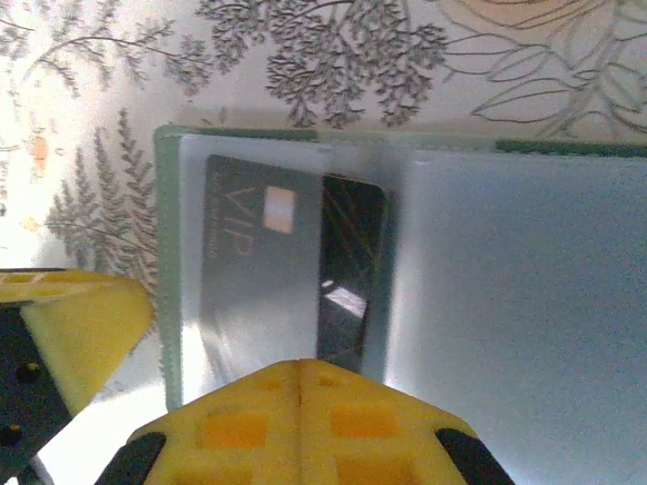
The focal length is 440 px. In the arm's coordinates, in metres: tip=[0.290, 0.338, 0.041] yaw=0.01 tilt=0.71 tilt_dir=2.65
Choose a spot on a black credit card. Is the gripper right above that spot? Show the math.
Black credit card: at (351, 274)
Going straight down, the gripper lands at: (343, 353)
Gap right in the image ≈ 0.003 m
Gap up in the image ≈ 0.021 m
Image right, in the arm's axes = (cos(yaw), sin(yaw)) = (cos(0.01), sin(0.01)) = (1.000, 0.010)
Image up, in the arm's axes = (-sin(yaw), cos(yaw)) = (-0.010, 1.000)
Move = gap right × image right + gap up × image up = 0.003 × (1.000, 0.010) + 0.021 × (-0.010, 1.000) = (0.003, 0.021) m
New position = tip + move = (0.290, 0.338) + (0.003, 0.021) = (0.293, 0.359) m
Length of the move = √(0.003² + 0.021²) = 0.021 m
Lined up (within 0.02 m)? 0.021 ≥ 0.02, so no
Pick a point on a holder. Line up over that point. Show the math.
Holder: at (169, 264)
Going straight down, the gripper lands at: (343, 353)
Gap right in the image ≈ -0.077 m
Gap up in the image ≈ 0.012 m
Image right, in the arm's axes = (cos(yaw), sin(yaw)) = (cos(0.01), sin(0.01)) = (1.000, 0.010)
Image up, in the arm's axes = (-sin(yaw), cos(yaw)) = (-0.010, 1.000)
Move = gap right × image right + gap up × image up = -0.077 × (1.000, 0.010) + 0.012 × (-0.010, 1.000) = (-0.077, 0.011) m
New position = tip + move = (0.290, 0.338) + (-0.077, 0.011) = (0.213, 0.349) m
Length of the move = √((-0.077)² + 0.011²) = 0.078 m
Lined up before moving (within 0.02 m)? 0.078 ≥ 0.02, so no
